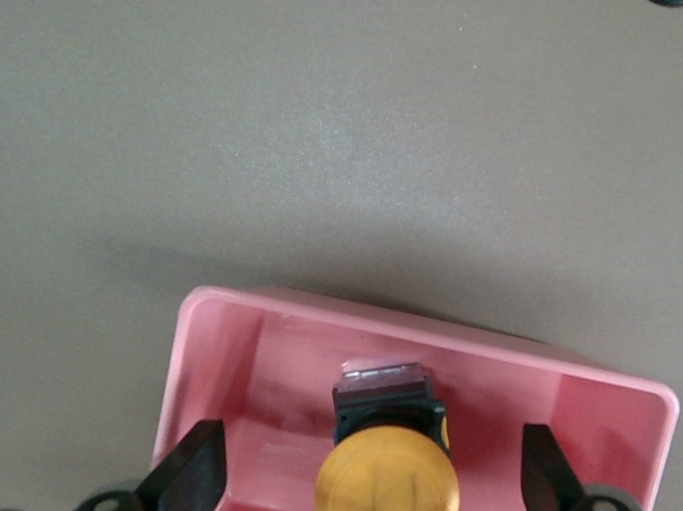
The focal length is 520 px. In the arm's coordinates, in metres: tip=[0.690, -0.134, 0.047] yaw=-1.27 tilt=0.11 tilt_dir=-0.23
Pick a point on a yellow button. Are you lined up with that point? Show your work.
Yellow button: pixel (387, 487)
Spot straight below the gripper: (378, 437)
Offset right in the image ≈ 0.002 m
Offset up in the image ≈ -0.001 m
Image right, in the arm's axes = (cos(yaw), sin(yaw)) = (cos(-1.27), sin(-1.27)) = (0.296, -0.955)
Image up, in the arm's axes = (-sin(yaw), cos(yaw)) = (0.955, 0.296)
Move = offset right × image right + offset up × image up = 0.002 × (0.296, -0.955) + (-0.001) × (0.955, 0.296) = (0.000, -0.002) m
Target = tip + move = (0.690, -0.134) + (0.000, -0.002) = (0.690, -0.136) m
Distance to move = √(0.000² + (-0.002)²) = 0.002 m
Lined up (within 0.02 m)? 0.002 < 0.02, so yes
